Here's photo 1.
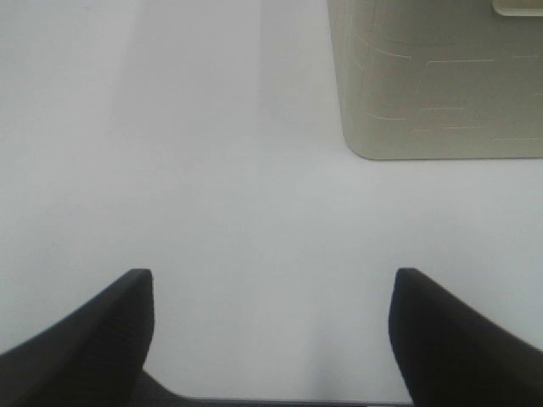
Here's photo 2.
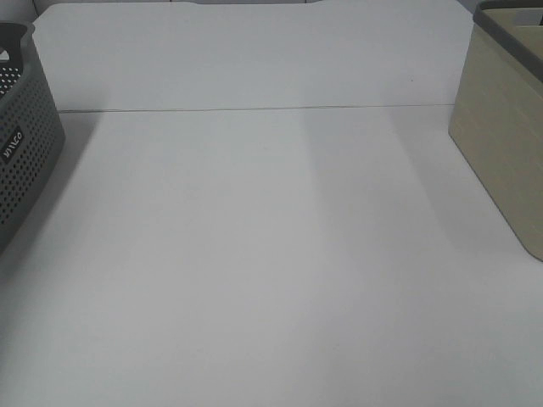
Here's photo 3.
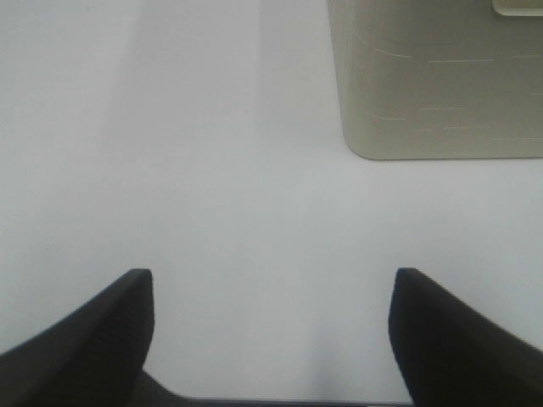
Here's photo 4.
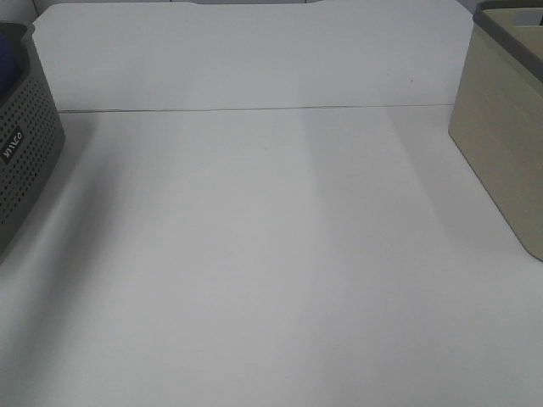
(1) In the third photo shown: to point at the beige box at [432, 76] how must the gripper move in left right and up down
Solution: 122 millimeters to the right; 38 millimeters up.
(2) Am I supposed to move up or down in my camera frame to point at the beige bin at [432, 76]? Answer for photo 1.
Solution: Up.
